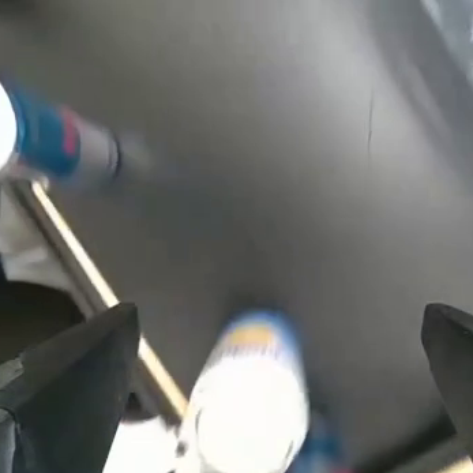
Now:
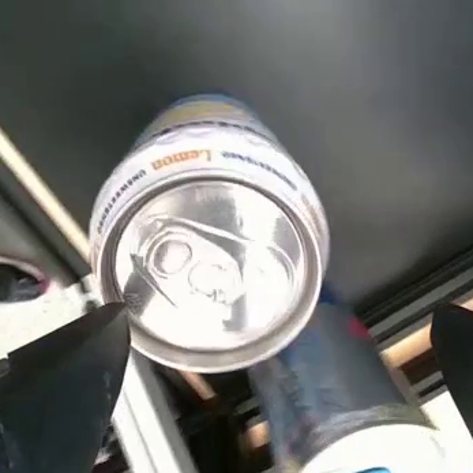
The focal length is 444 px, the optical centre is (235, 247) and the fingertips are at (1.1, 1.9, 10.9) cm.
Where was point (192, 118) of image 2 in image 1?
[246, 345]
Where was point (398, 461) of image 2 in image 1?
out of view
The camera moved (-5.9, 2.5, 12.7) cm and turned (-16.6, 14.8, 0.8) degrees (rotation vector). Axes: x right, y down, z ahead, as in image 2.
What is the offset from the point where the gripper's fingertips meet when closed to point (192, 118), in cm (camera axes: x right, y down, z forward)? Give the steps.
Same point in image 1: (246, 345)
Lens distortion: small
Without the rotation = (246, 345) rotated by (16.6, -14.8, -0.8) degrees = (130, 216)
Shift in y = 216 - 118 = 98 px
Pixels from centre = 216 - 247 = -31 px
Depth = (focal length * move down - pixels from centre * move ahead) / shift = (444 * 2.5 - (-31) * 12.7) / 98 = (1110 - (-393.7)) / 98 = 1503.7 / 98 = 15.3 cm
Right of the camera = (x - centre x) * depth / focal length = (192 - 235) * 15.3 / 444 = -1.5 cm
Down from the camera = (y - centre y) * depth / focal length = (118 - 247) * 15.3 / 444 = -4.4 cm
Offset = (right, down, depth) - fingertips = (-1.5, -4.4, 15.3) - (1.1, 1.9, 10.9) = (-2.6, -6.3, 4.4) cm
Between the fingers? no
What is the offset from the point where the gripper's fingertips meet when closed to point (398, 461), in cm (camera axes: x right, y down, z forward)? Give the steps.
Same point in image 1: out of view, so can't triangulate
Depth ≈ 13.3 cm
Right of the camera = (x - centre x) * depth / focal length = (398 - 235) * 13.3 / 444 = 4.9 cm
Down from the camera = (y - centre y) * depth / focal length = (461 - 247) * 13.3 / 444 = 6.4 cm
Offset = (right, down, depth) - fingertips = (4.9, 6.4, 13.3) - (1.1, 1.9, 10.9) = (3.8, 4.5, 2.4) cm
Between the fingers? no
